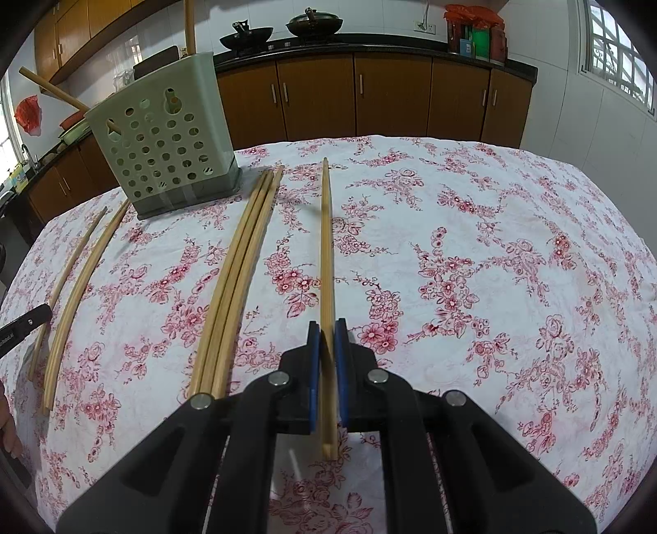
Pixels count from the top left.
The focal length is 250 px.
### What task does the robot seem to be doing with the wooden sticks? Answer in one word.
Sorting

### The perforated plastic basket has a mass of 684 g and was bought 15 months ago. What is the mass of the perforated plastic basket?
The perforated plastic basket has a mass of 684 g.

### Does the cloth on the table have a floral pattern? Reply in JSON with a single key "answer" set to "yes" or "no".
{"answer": "yes"}

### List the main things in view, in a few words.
Wooden sticks, plastic basket, floral tablecloth, black gripper, cabinets, pans

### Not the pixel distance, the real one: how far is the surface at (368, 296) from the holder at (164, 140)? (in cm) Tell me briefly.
Straight line: 21.8 cm.

